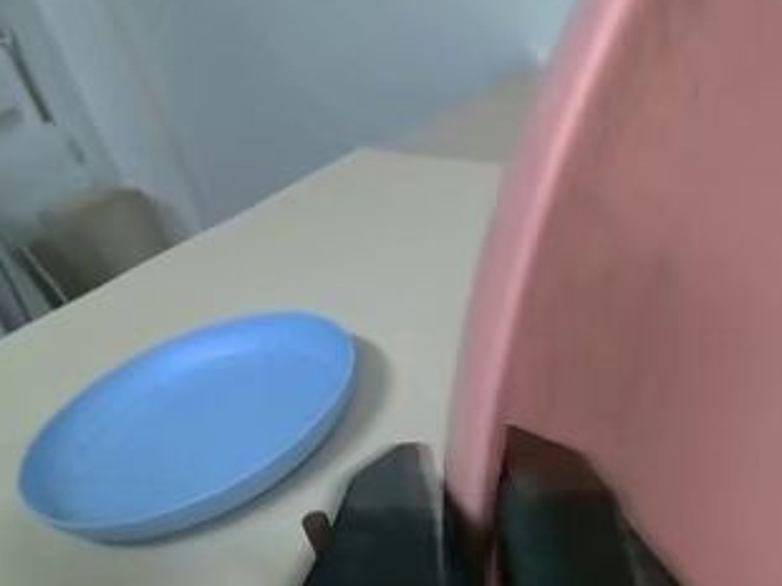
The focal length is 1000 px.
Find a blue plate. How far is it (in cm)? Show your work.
Position in the image: (104, 473)
Endpoints: (32, 509), (354, 347)
Apparent span = √((354 - 32)² + (509 - 347)²) = 360 px
Real span ≈ 19.1 cm
Distance = focal length · real span / apparent span = 1000 · 19.1 / 360 = 53.1 cm
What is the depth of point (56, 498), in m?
0.530
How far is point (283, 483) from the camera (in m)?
0.485
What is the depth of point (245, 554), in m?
0.448
